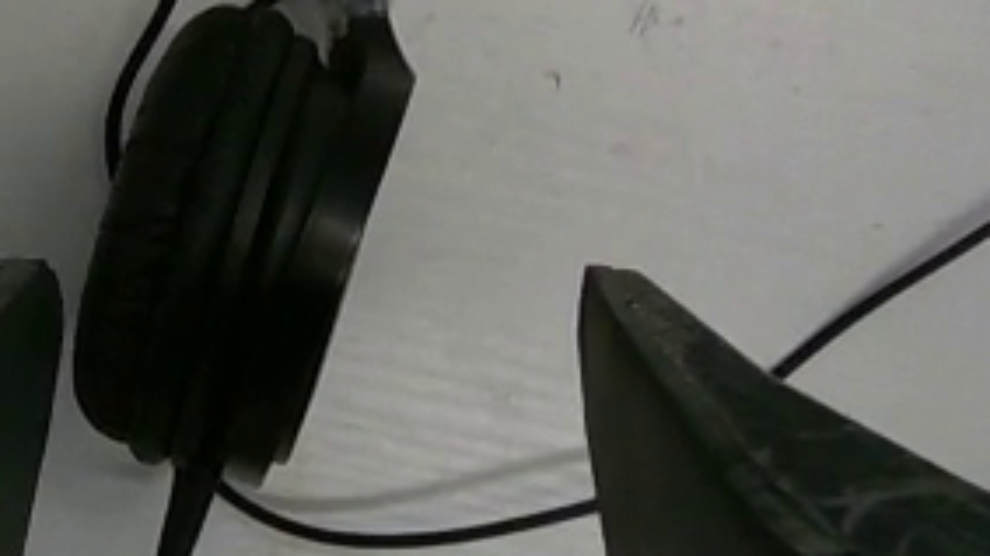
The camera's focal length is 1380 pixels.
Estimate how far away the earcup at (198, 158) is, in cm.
18.8
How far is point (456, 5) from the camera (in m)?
0.244
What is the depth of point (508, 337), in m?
0.250
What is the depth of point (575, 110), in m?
0.248
